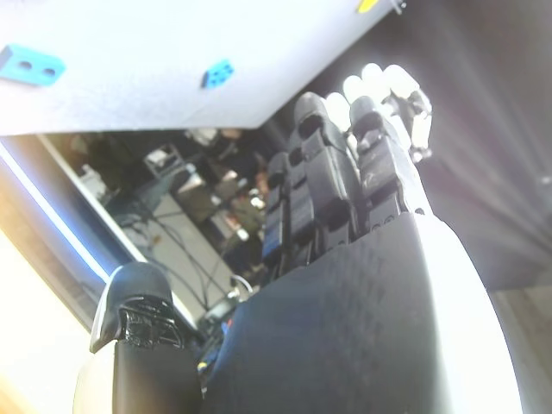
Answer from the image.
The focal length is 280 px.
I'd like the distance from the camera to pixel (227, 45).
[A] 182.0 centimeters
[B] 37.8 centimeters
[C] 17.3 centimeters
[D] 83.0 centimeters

B

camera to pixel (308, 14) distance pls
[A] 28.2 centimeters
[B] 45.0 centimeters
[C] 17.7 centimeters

B

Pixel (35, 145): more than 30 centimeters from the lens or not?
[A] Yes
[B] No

A

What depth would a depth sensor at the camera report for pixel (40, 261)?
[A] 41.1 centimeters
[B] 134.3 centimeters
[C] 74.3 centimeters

A

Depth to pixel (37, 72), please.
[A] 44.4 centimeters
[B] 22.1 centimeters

B

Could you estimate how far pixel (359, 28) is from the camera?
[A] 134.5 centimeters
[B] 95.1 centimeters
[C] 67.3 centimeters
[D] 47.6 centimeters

C

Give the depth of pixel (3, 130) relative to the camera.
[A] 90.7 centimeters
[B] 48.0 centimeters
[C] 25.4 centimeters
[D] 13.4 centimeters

C

